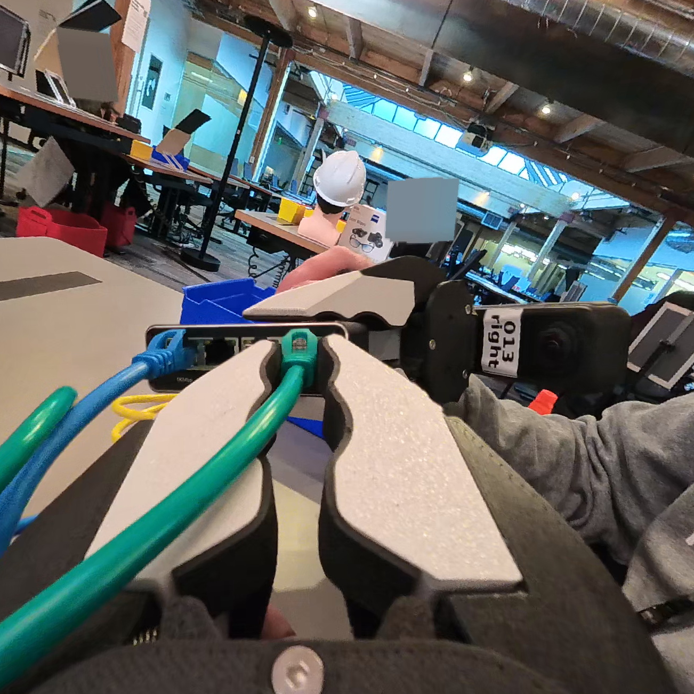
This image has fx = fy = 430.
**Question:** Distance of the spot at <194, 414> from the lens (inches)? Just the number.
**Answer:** 3.6

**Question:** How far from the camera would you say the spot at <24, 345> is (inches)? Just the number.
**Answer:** 17.4

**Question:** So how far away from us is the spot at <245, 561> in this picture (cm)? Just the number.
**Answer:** 6.5

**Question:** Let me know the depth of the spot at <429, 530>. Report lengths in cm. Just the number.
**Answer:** 7.0

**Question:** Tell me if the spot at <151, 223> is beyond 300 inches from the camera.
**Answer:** No.

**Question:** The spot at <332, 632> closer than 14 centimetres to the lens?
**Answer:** No.

